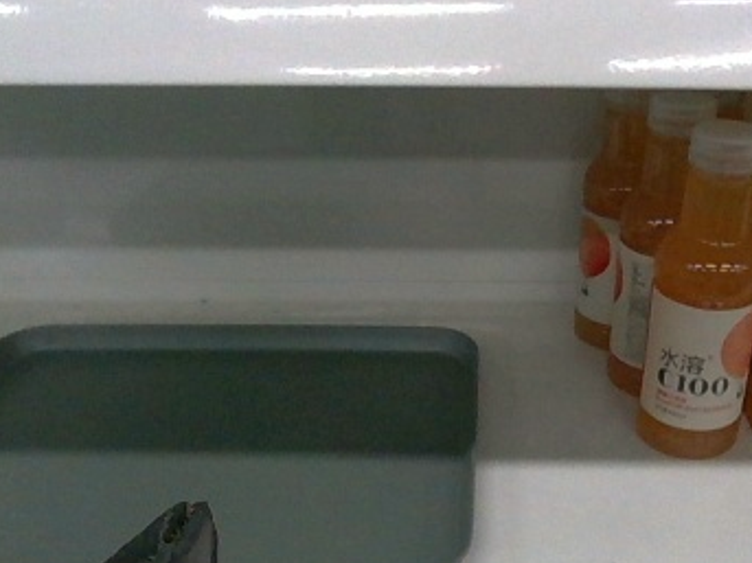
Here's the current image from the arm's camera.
Please say distance from gripper finger tip until the tray at (290, 485). Use centimeters. No need to be exact. Tell me briefly. Answer: Distance is 42 centimeters.
